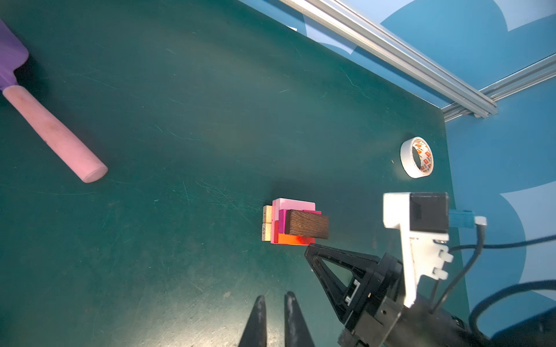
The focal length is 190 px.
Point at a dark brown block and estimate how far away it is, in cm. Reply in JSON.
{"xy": [307, 224], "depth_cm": 25.0}
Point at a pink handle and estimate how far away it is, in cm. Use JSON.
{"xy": [53, 132], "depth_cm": 19.3}
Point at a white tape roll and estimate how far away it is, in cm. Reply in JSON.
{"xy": [421, 170], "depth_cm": 49.2}
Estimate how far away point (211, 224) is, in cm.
26.9
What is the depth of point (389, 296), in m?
0.174
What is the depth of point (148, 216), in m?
0.240
